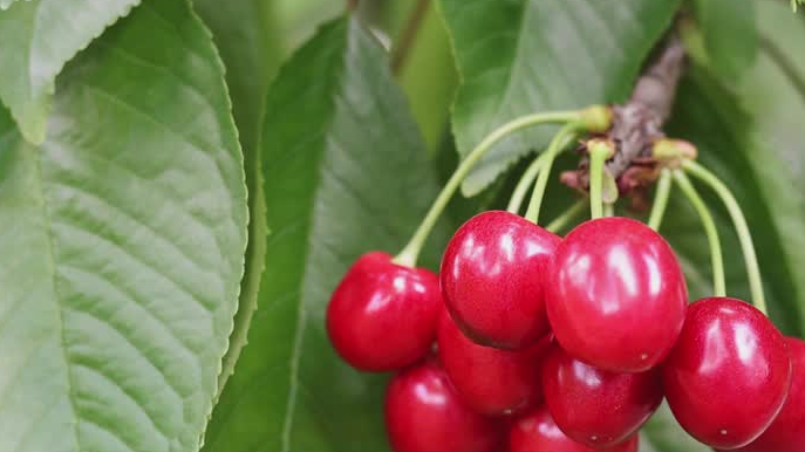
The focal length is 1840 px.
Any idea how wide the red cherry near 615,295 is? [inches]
0.8 inches

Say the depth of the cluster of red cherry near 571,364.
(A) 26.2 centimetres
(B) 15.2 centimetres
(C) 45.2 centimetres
A

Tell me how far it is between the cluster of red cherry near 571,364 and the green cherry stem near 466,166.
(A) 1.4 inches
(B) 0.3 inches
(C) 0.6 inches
A

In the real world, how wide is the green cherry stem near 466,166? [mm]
2 millimetres

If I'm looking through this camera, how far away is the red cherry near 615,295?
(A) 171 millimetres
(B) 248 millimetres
B

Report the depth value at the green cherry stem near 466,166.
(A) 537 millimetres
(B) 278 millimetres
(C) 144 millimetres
B

